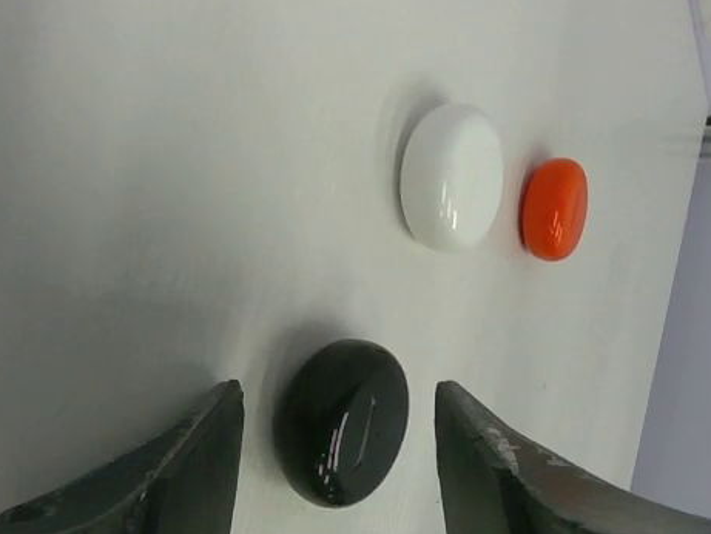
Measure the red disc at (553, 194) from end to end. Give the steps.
True span ≈ 4.8 cm
Endpoints: (553, 158), (553, 261)
Span in pixels = 261 - 158 = 103 px
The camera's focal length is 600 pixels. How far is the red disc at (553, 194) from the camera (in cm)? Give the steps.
Depth = focal length * true span / span in pixels = 600 * 4.8 / 103 = 28.0 cm
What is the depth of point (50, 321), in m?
0.110
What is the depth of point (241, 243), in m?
0.145
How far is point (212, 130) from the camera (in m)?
0.133
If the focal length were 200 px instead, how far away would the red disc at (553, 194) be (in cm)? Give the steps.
Depth = focal length * true span / span in pixels = 200 * 4.8 / 103 = 9.3 cm
